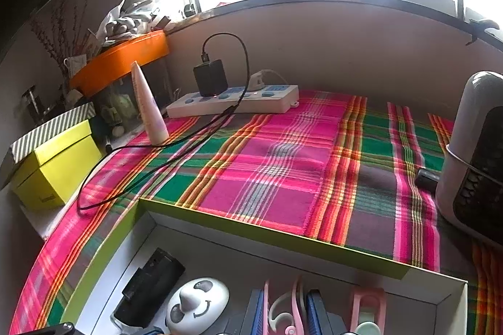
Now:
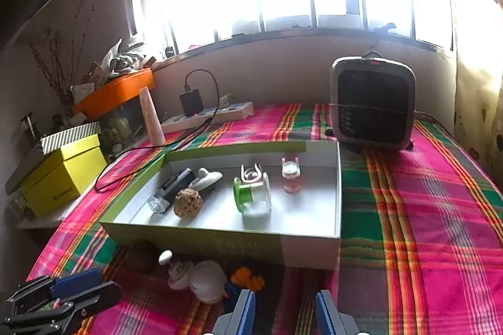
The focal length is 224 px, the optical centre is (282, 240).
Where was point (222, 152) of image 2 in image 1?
[232, 230]
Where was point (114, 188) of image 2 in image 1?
[93, 216]
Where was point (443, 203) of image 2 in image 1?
out of view
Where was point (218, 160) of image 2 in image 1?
[225, 237]
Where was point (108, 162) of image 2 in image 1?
[102, 154]
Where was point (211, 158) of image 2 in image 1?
[212, 230]
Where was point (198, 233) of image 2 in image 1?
out of view
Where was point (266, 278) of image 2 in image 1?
out of view
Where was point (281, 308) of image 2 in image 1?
out of view
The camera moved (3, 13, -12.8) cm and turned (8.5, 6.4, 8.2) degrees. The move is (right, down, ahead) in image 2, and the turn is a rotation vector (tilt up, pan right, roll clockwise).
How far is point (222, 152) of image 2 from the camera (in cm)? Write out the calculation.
Match in image 1: (232, 230)
Lens distortion: too large to triangulate
Depth by eye ≈ 26.1 cm
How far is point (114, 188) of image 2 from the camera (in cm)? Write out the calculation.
Match in image 1: (93, 216)
Lens distortion: too large to triangulate
Depth by eye ≈ 31.4 cm
